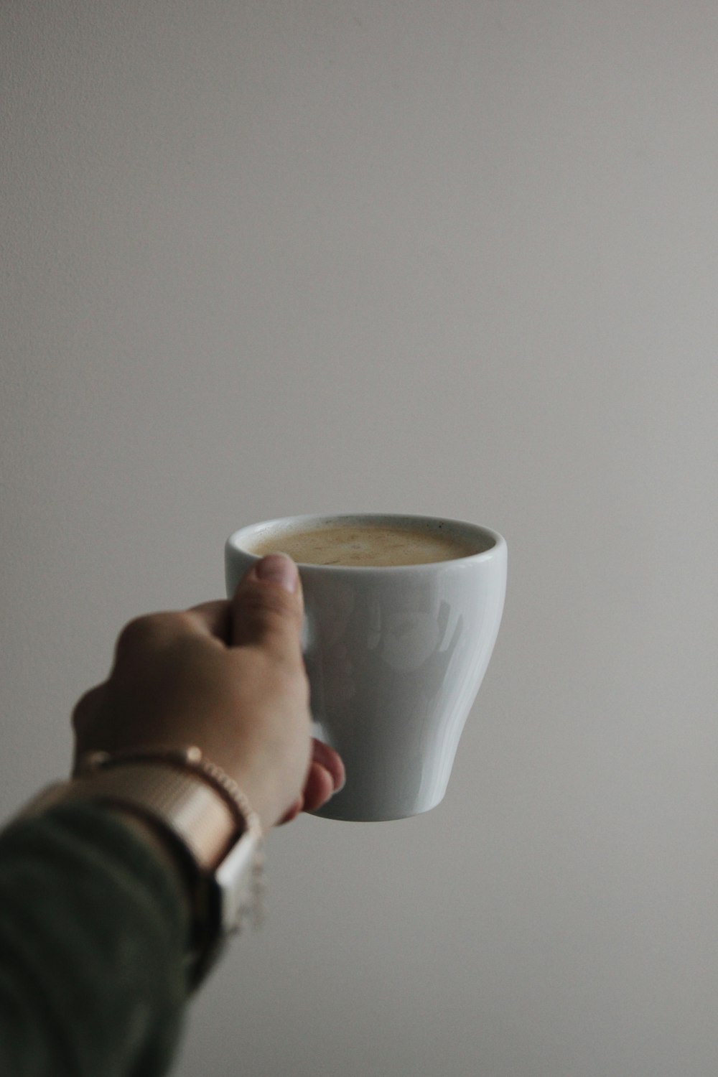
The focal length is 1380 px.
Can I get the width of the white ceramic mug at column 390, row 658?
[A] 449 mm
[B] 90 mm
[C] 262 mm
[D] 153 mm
[B] 90 mm
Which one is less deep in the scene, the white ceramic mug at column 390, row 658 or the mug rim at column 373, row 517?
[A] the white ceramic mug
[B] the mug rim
[A] the white ceramic mug
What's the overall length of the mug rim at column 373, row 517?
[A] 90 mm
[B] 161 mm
[A] 90 mm
